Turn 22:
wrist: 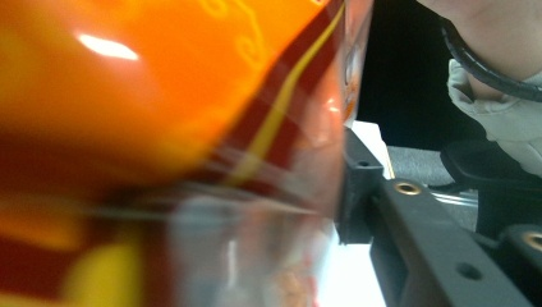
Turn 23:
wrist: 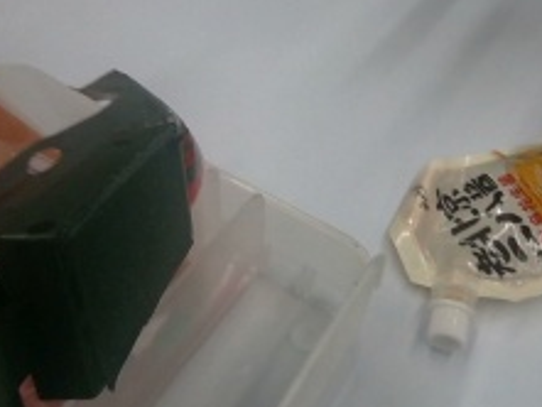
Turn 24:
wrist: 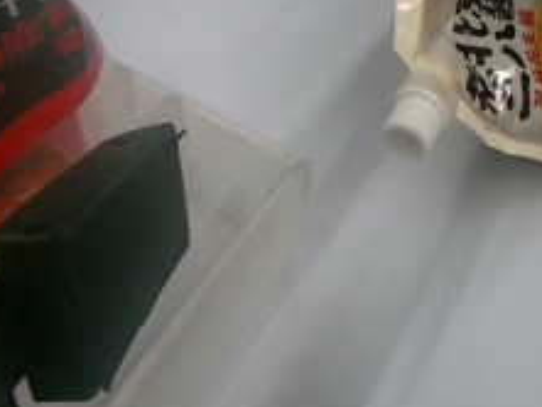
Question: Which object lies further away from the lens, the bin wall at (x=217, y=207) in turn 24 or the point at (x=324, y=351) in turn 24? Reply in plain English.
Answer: Seen from the camera, of the bin wall at (x=217, y=207) in turn 24 and the point at (x=324, y=351) in turn 24 the further one is the bin wall at (x=217, y=207) in turn 24.

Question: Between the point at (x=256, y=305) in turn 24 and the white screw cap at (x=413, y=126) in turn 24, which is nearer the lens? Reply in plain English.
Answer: Weighing the white screw cap at (x=413, y=126) in turn 24 against the point at (x=256, y=305) in turn 24 for camera distance, the nearer is the white screw cap at (x=413, y=126) in turn 24.

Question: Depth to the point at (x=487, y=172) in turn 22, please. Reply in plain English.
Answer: Looking through the camera, the point at (x=487, y=172) in turn 22 is about 34.2 centimeters away.

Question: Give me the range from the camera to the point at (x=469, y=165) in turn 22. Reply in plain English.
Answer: The scene depth at the point at (x=469, y=165) in turn 22 is 35.3 centimeters.

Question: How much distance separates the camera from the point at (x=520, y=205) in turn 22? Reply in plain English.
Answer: The scene depth at the point at (x=520, y=205) in turn 22 is 36.2 centimeters.

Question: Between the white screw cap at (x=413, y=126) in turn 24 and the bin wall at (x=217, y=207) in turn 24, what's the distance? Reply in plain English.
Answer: A straight line from the white screw cap at (x=413, y=126) in turn 24 to the bin wall at (x=217, y=207) in turn 24 would be 10.2 centimeters long.

